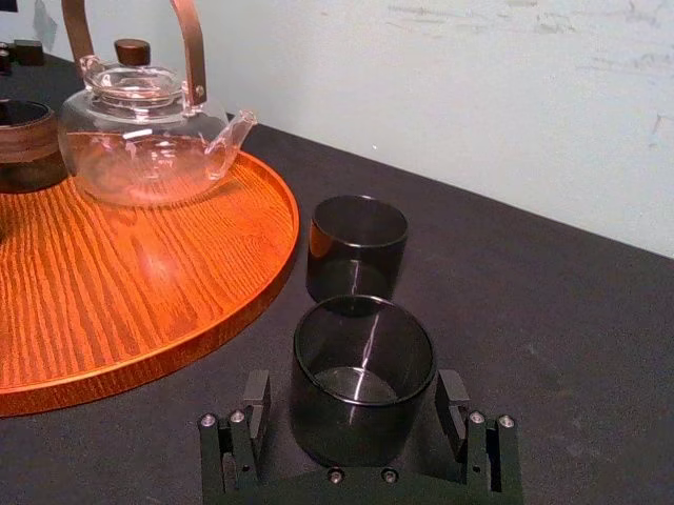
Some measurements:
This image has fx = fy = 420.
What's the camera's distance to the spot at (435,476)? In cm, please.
20.3
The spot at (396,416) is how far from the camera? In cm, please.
17.8
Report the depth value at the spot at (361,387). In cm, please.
23.2
